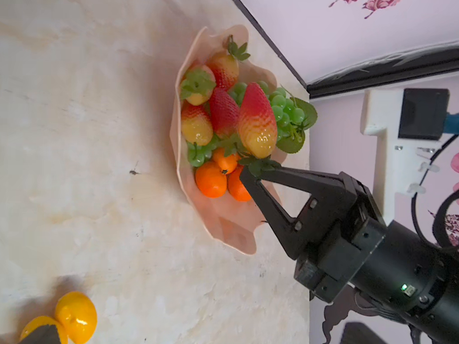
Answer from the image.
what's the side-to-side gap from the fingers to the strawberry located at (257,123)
Something like 49 millimetres right.
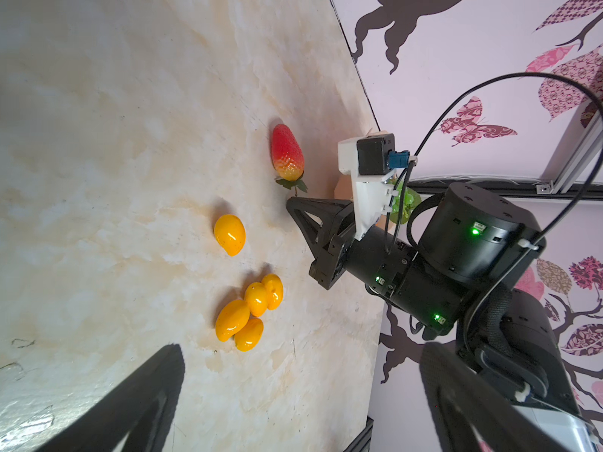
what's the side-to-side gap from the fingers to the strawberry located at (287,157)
Something like 12 millimetres left.
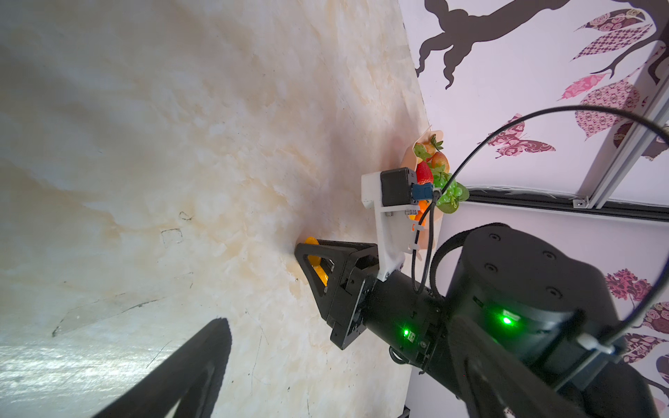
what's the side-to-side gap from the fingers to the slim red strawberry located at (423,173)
Something like 167 millimetres right.
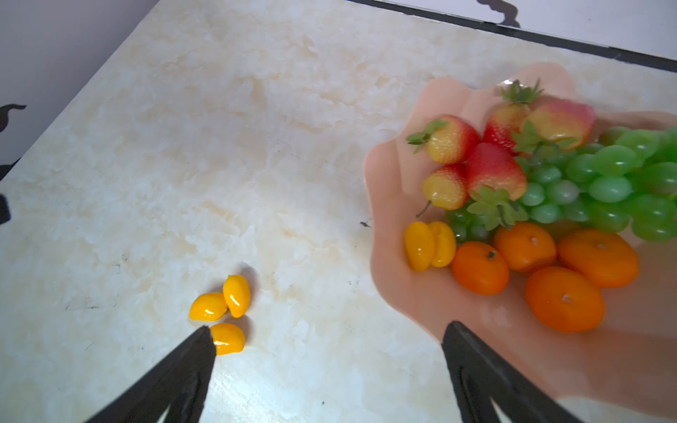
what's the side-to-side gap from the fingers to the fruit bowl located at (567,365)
Something like 164 millimetres right.
